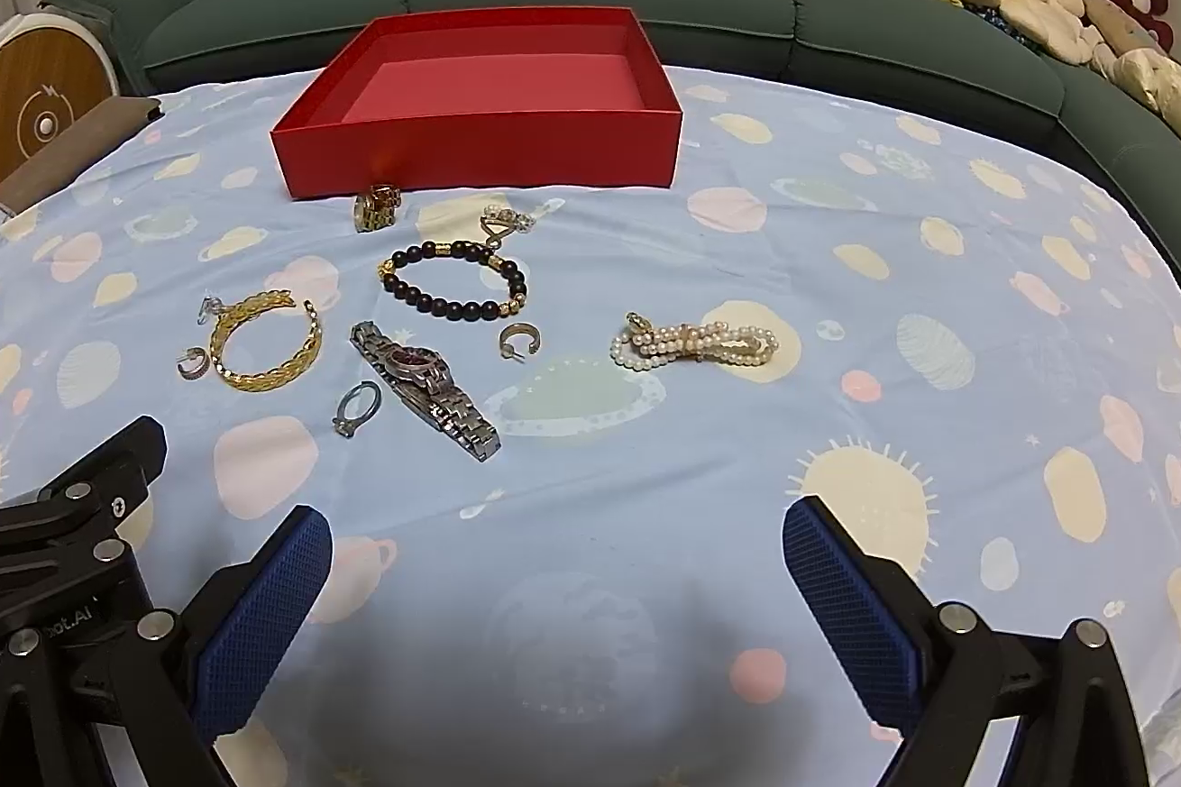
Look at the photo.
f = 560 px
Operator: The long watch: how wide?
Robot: 0.023 m
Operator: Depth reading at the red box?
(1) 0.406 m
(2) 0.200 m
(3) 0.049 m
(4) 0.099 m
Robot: (1) 0.406 m
